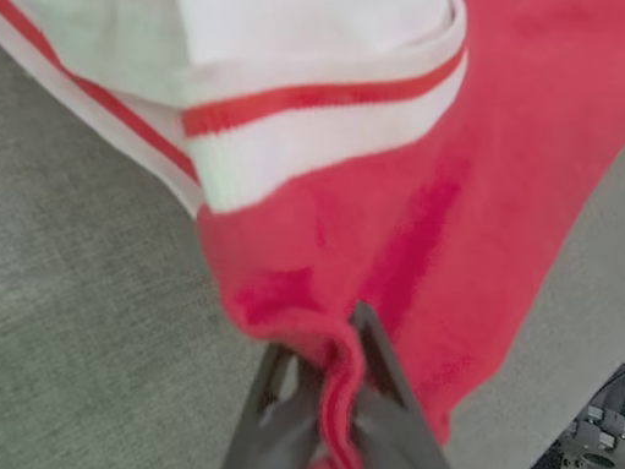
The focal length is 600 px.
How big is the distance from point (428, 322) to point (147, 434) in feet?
0.272

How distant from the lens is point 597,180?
259mm

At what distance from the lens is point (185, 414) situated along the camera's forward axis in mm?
151

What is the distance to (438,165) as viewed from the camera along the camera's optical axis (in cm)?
19.0

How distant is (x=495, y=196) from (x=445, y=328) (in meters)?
0.052

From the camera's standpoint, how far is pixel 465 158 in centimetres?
19.9

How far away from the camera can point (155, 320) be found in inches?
5.85

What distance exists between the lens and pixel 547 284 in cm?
23.5

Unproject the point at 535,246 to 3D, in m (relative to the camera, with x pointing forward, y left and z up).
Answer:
(0.214, -0.079, -0.004)

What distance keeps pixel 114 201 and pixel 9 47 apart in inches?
1.62

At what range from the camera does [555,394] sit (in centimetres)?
23.2

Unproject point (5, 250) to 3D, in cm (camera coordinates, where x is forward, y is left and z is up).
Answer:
(13.4, 6.7, -0.3)

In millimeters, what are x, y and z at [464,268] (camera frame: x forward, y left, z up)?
(190, -48, -11)

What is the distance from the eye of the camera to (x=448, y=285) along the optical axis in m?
0.185

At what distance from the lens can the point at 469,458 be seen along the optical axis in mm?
204

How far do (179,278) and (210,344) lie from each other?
1.9 centimetres

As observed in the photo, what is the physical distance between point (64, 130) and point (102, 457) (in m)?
0.076
